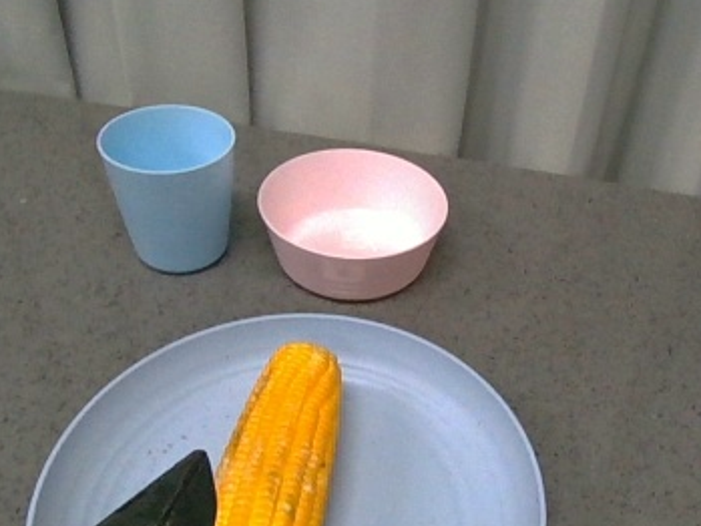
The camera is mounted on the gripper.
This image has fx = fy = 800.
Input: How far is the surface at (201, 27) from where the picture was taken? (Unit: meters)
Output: Approximately 0.62 m
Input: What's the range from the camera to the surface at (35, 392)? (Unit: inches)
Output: Approximately 17 in
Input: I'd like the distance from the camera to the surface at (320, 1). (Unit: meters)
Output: Approximately 0.60 m
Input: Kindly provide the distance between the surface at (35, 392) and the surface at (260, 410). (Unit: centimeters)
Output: Approximately 14 cm
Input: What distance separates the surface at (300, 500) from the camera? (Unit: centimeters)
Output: Approximately 34 cm
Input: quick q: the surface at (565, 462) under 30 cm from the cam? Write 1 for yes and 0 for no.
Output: 0
